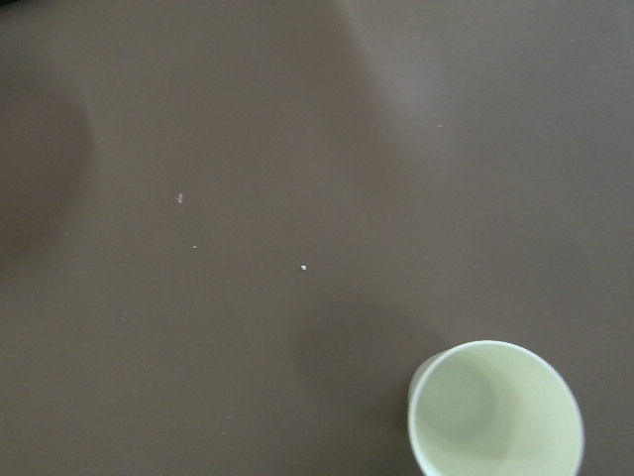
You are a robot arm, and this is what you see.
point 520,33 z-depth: 33.8 cm
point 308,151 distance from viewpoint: 33.0 cm
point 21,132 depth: 34.6 cm
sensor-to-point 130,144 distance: 33.9 cm
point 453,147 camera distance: 32.4 cm
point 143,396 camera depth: 30.4 cm
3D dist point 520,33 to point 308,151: 17.9 cm
